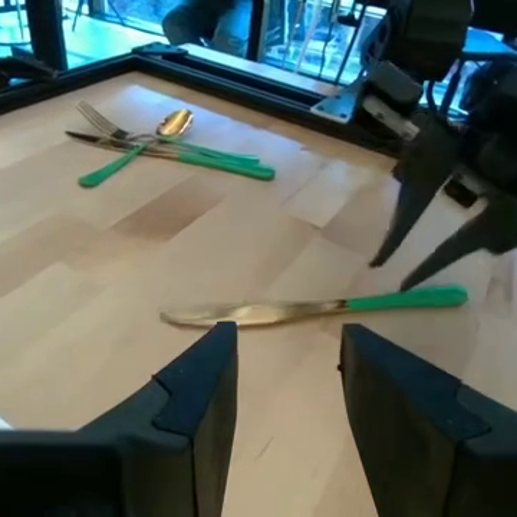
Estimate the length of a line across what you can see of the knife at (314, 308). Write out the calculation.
True span ~ 22.6 cm
Endpoints: (167, 322), (466, 295)
Span in the image = sqrt((466 - 167)**2 + (322 - 295)**2) = 300 px
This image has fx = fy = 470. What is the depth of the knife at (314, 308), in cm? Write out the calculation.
Depth = focal length * true span / span in the image = 470 * 22.6 / 300 = 35.4 cm
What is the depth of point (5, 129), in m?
0.501
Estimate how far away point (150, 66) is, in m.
0.674
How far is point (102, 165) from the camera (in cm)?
46.1
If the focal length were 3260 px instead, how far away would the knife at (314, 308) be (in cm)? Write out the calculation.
Depth = focal length * true span / span in the image = 3260 * 22.6 / 300 = 245.6 cm
